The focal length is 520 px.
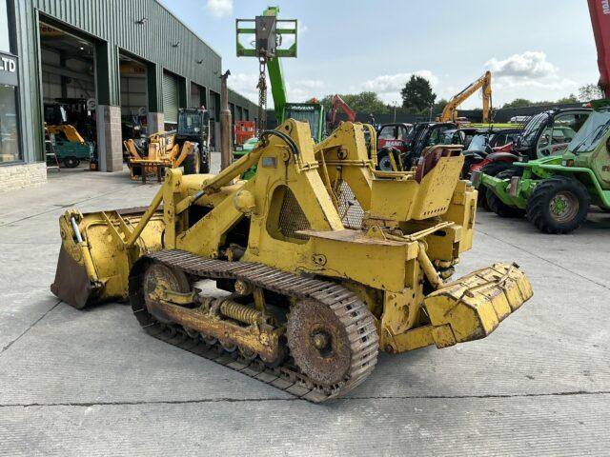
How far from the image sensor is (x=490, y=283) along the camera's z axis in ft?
12.0

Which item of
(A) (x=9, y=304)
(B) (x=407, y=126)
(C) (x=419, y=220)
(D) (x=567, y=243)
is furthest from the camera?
(B) (x=407, y=126)

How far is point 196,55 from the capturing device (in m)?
34.9

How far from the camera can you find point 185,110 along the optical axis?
64.8ft

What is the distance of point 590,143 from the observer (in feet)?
32.3

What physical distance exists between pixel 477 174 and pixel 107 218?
703 centimetres

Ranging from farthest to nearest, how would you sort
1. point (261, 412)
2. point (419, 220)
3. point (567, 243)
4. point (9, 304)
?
point (567, 243)
point (9, 304)
point (419, 220)
point (261, 412)

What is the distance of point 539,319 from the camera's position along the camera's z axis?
5.18 metres

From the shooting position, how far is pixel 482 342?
4633mm

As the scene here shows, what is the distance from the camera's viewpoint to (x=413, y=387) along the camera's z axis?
379 centimetres

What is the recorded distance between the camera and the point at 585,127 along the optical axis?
1016 cm

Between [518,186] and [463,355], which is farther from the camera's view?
[518,186]

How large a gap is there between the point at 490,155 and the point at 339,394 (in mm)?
10620

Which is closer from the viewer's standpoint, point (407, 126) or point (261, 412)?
point (261, 412)

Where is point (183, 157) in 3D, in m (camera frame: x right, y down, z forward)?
(-4.18, -2.44, 18.03)

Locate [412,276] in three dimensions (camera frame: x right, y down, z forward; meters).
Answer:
(0.70, 0.32, 3.44)

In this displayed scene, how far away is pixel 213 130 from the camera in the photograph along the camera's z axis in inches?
1626

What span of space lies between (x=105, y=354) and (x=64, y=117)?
22.7m

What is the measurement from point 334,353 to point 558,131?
1131 centimetres

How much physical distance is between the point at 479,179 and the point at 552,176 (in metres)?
1.32

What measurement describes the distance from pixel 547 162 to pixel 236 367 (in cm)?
854

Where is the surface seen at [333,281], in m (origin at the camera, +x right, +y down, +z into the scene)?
(0.20, 0.38, 3.74)

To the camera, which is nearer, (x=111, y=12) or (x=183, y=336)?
(x=183, y=336)
